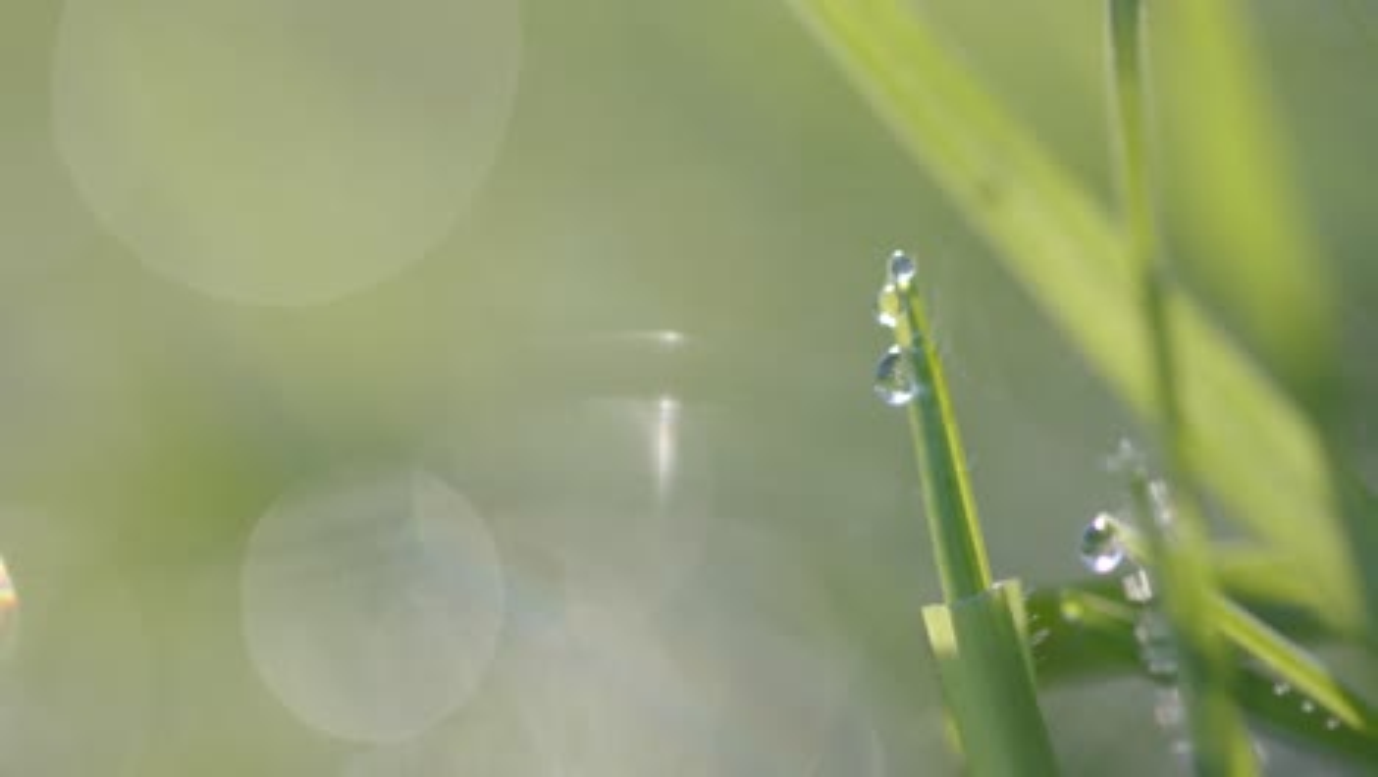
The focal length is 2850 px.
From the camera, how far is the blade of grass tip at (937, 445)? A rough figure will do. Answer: about 5 inches
